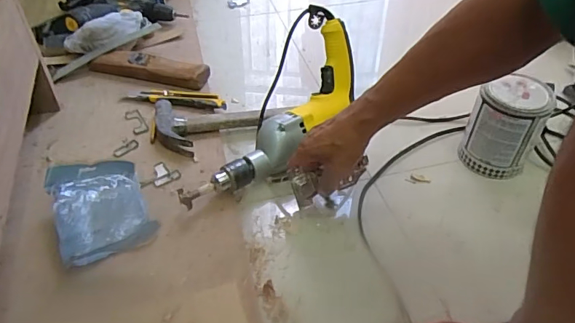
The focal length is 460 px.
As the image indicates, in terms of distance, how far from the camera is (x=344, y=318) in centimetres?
54.4

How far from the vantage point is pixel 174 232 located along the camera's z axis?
620 millimetres

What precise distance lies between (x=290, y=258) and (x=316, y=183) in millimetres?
106

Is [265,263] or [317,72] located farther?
[317,72]

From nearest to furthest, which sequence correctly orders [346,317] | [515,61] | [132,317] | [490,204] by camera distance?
[515,61], [132,317], [346,317], [490,204]

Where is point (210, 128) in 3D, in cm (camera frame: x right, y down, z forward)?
(-12.9, -5.6, 76.6)

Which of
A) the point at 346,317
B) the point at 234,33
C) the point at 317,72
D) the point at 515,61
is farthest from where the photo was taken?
the point at 234,33

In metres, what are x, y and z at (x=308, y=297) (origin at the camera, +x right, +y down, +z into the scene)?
(0.027, 0.168, 0.563)

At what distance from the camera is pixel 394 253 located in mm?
612

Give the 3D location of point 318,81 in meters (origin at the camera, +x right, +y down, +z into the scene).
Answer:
(0.064, -0.165, 0.946)

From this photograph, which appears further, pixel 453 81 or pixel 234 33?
pixel 234 33

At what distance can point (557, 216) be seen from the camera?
1.053 ft

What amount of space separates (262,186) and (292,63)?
0.363 m

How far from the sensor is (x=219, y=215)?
2.124ft

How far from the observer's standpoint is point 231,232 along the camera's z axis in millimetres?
630

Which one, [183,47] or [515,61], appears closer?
[515,61]

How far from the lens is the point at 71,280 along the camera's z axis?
0.553 metres

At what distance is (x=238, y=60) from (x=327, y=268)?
0.543 meters

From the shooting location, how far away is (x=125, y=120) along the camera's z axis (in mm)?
795

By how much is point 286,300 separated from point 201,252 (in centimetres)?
13.0

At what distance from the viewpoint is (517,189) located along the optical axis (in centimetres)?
69.8

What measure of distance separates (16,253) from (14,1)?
36.9cm

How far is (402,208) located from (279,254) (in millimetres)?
194
